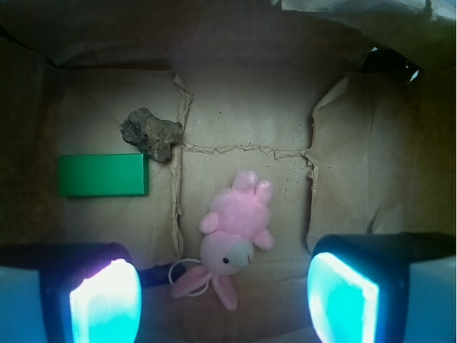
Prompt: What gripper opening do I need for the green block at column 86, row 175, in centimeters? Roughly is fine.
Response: 3

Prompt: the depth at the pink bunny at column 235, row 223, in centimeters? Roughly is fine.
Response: 16

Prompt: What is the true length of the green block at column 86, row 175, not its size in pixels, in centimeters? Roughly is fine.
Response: 6

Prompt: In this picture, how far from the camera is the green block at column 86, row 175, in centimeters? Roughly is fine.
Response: 17

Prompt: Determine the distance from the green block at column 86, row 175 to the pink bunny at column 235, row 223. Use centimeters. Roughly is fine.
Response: 11

